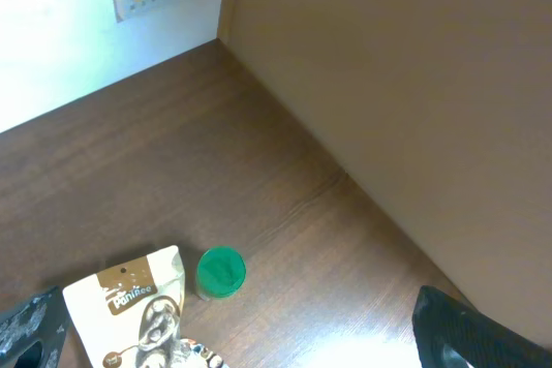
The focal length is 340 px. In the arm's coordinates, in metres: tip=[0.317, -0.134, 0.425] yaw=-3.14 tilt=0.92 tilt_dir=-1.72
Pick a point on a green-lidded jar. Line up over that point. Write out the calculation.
Green-lidded jar: pixel (221, 266)
Where the gripper would land: (186, 341)
Error right in the picture ≈ 0.037 m
Error up in the picture ≈ 0.093 m
Picture right, in the arm's axes = (cos(yaw), sin(yaw)) = (cos(-3.14), sin(-3.14)) = (-1.000, -0.002)
Picture up, in the arm's axes = (-sin(yaw), cos(yaw)) = (0.002, -1.000)
Move = error right × picture right + error up × picture up = 0.037 × (-1.000, -0.002) + 0.093 × (0.002, -1.000) = (-0.037, -0.093) m
Target = tip + move = (0.317, -0.134) + (-0.037, -0.093) = (0.280, -0.227) m
Length of the move = √((-0.037)² + (-0.093)²) = 0.100 m
Already lined up (within 0.02 m)? 0.100 ≥ 0.02, so no
